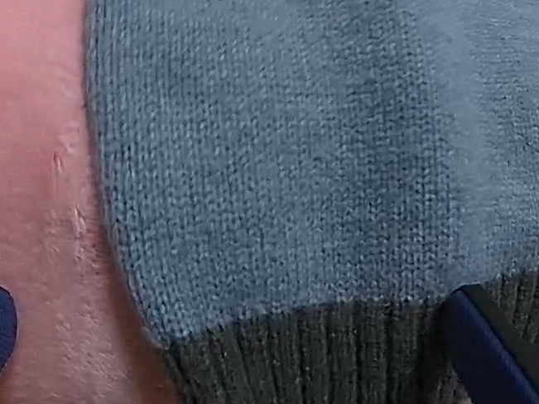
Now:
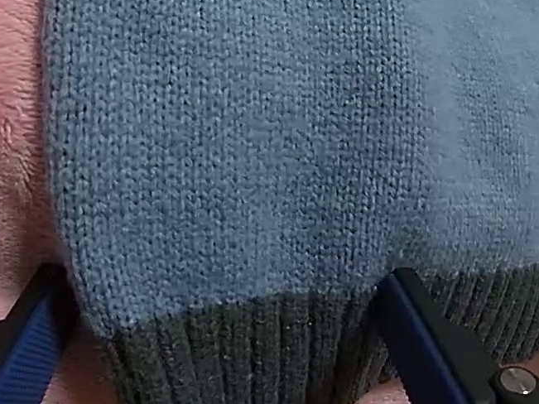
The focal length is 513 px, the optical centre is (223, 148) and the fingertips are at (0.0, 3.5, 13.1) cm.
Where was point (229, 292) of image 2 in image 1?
[273, 302]
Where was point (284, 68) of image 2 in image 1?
[307, 95]
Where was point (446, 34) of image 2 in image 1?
[467, 41]
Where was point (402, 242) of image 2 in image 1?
[439, 247]
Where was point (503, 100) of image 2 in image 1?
[530, 99]
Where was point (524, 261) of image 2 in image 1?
out of view
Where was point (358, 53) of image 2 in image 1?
[376, 71]
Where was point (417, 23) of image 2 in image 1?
[432, 34]
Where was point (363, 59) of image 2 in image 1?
[380, 76]
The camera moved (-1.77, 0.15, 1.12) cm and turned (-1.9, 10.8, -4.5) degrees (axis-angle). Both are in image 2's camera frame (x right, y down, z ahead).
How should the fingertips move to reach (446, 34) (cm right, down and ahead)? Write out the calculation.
In image 1: (467, 41)
Lens distortion: significant, but it mostly cancels in the depth
With the camera's turn undone = (467, 41) rotated by (1.9, -10.8, 4.5) degrees = (366, 46)
Parallax in x = 366 - 446 = -80 px
Pixels from centre = 366 - 223 = 143 px
Depth = (focal length * move right - pixels from centre * move ahead) / parallax = (513 * (-1.77) - 143 * 1.12) / (-80) = (-908.01 - 160.16) / (-80) = -1068.17 / (-80) = 13.4 cm
Right of the camera ≈ 6.4 cm
Down from the camera ≈ -3.3 cm
Offset = (right, down, depth) - fingertips = (6.4, -3.3, 13.4) - (0.0, 3.5, 13.1) = (6.4, -6.8, 0.3) cm
Between the fingers? no
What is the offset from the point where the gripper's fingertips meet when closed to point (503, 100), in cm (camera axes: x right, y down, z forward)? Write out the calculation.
In image 1: (530, 99)
Lens distortion: too large to triangulate
Depth by eye ≈ 14.1 cm
Right of the camera ≈ 8.7 cm
Down from the camera ≈ -1.5 cm
Offset = (right, down, depth) - fingertips = (8.7, -1.5, 14.1) - (0.0, 3.5, 13.1) = (8.7, -5.0, 1.0) cm
Between the fingers? no
